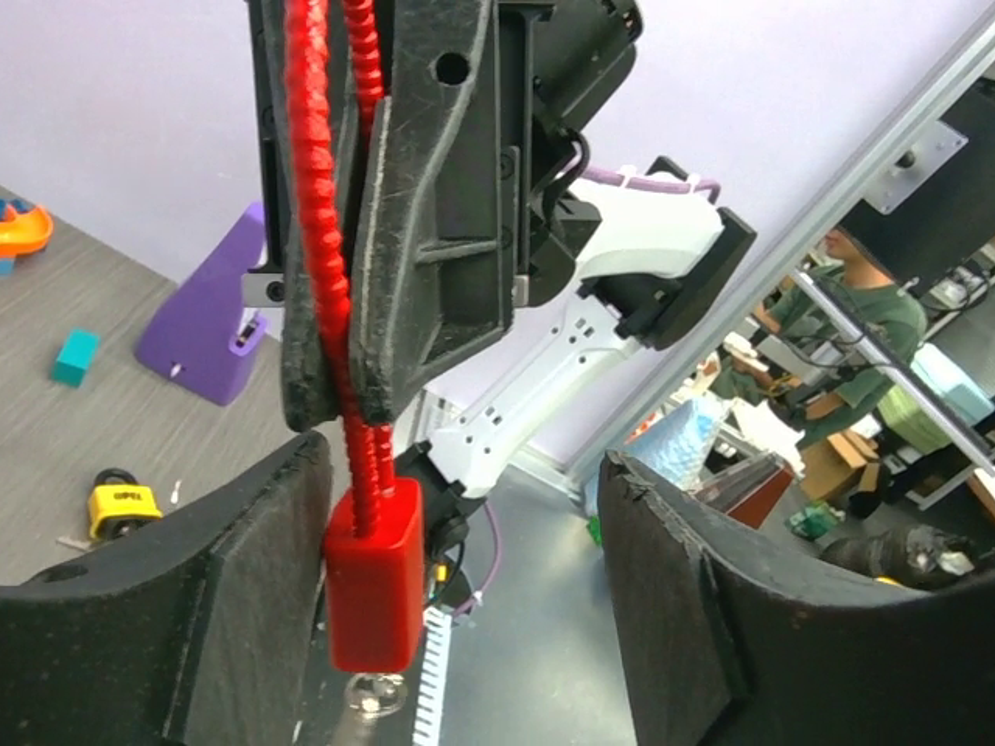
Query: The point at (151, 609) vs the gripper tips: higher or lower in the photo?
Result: lower
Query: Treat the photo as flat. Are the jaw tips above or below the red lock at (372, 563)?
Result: above
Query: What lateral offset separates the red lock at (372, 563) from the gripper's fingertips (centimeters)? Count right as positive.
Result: -1.8
